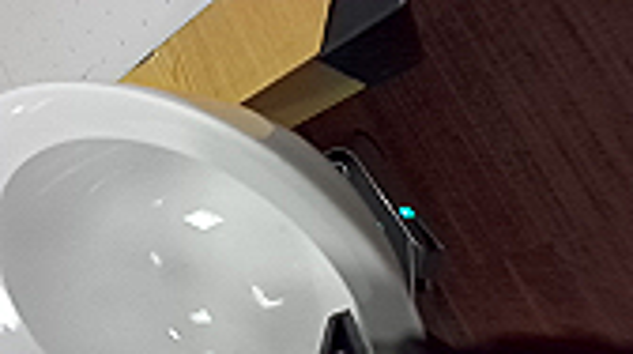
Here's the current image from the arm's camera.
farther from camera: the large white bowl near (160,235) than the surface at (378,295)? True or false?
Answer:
True
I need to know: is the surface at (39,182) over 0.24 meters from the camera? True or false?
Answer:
False
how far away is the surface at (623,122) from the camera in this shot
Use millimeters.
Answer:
760 millimeters
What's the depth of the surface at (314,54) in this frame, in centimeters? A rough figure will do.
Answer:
19 centimeters
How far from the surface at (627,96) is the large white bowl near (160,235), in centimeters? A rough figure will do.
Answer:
98 centimeters
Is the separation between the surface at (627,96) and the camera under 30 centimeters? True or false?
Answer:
False
